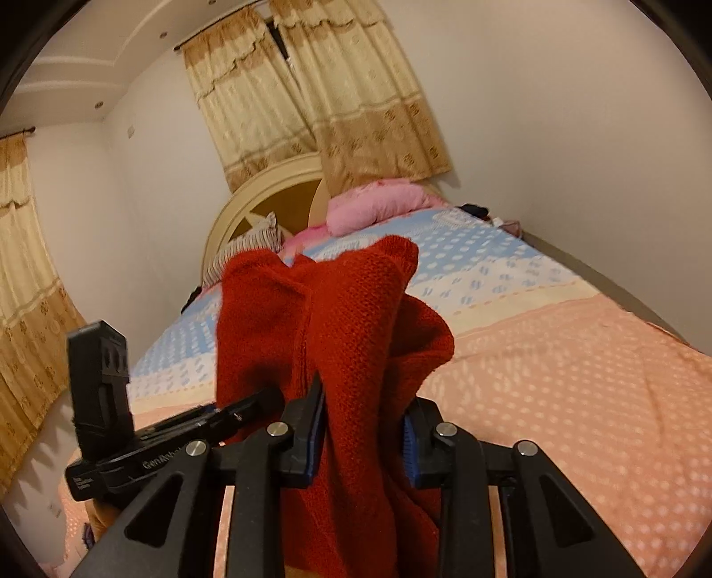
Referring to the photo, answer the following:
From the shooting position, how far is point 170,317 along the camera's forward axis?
6.650 ft

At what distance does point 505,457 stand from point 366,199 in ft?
4.611

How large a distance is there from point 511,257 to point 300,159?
1.517 meters

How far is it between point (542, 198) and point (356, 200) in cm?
119.1

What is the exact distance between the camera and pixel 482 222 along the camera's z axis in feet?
2.947

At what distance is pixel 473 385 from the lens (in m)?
0.322

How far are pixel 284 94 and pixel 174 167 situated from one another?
1013 millimetres

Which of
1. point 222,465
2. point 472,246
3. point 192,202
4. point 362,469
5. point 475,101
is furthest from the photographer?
point 192,202

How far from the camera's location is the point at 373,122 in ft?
4.822

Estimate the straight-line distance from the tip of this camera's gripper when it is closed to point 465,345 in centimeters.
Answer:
31.0

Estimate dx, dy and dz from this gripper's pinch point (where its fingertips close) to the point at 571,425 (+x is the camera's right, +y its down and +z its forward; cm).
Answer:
(22.7, 9.2, 7.7)

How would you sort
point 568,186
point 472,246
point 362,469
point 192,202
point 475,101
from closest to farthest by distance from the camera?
point 362,469 < point 472,246 < point 568,186 < point 475,101 < point 192,202

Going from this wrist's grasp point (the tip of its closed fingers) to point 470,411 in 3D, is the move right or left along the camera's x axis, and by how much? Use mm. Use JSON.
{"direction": "right", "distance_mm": 131}

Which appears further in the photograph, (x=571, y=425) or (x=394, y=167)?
(x=394, y=167)

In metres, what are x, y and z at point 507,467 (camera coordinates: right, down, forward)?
(0.042, 0.046, 0.059)

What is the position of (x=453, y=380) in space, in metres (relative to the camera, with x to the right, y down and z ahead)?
(0.128, 0.101, 0.346)

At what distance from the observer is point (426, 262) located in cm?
71.2

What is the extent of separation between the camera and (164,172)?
1.584 m

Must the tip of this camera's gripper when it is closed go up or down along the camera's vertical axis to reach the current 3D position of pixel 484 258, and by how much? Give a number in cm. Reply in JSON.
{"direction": "up", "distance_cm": 15.2}

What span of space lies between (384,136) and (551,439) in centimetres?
178.5

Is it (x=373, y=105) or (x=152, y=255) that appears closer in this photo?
(x=373, y=105)

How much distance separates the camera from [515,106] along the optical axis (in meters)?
1.111

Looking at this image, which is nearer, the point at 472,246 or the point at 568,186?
the point at 472,246

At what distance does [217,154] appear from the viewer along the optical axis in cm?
156.6

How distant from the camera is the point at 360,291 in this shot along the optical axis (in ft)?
0.307

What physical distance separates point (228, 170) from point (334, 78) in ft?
3.195

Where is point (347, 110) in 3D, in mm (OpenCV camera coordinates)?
(-71, -1250, 1434)
